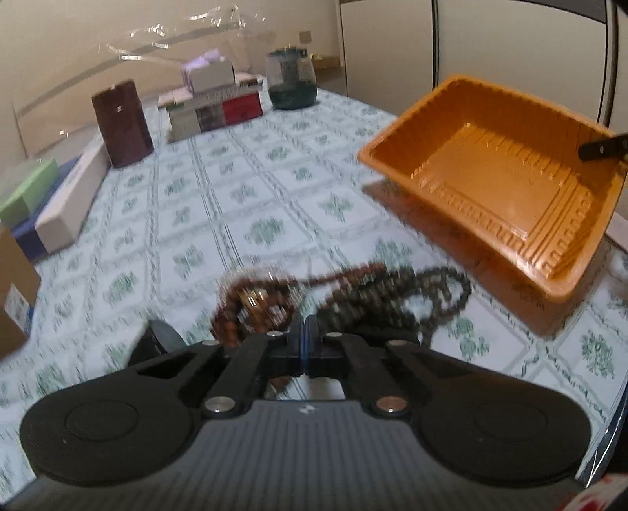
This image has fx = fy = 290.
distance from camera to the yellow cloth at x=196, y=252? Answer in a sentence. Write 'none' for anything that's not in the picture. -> none
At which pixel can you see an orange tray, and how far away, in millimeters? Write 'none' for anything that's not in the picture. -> x=397, y=146, 319 millimeters
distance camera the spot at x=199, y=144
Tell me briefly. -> Around 555 millimeters.
